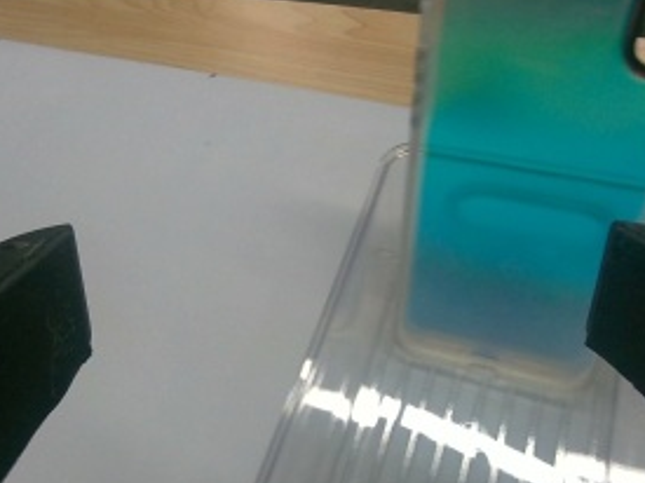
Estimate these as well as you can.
Of the two, the spot at pixel x=599, y=397 and the spot at pixel x=266, y=280, which is closest to the camera?
A: the spot at pixel x=266, y=280 B: the spot at pixel x=599, y=397
Answer: B
Can you tell how far the spot at pixel x=179, y=334 is from the camera?
A: 6.1 cm B: 11.9 cm C: 23.3 cm D: 3.1 cm
Answer: C
So how far away from us is the spot at pixel x=43, y=69 in this picture?
A: 35.7 cm B: 16.7 cm
Answer: A
Find the distance between the spot at pixel x=503, y=327 and the camera.
A: 4.9 cm B: 2.4 cm C: 9.9 cm D: 19.8 cm
Answer: D
For this image, is the spot at pixel x=55, y=29 less than 90 cm away from the camera?
A: Yes B: No
Answer: A
How far from the camera would you say the spot at pixel x=453, y=237 is?
A: 29.1 cm B: 18.6 cm
Answer: B
In the actual world, the spot at pixel x=55, y=29 is how far from the spot at pixel x=43, y=69?
A: 8.3 cm B: 5.6 cm C: 12.2 cm
Answer: A
How far off is the spot at pixel x=599, y=397 from the spot at pixel x=503, y=327?
A: 4.1 cm B: 2.4 cm
Answer: A
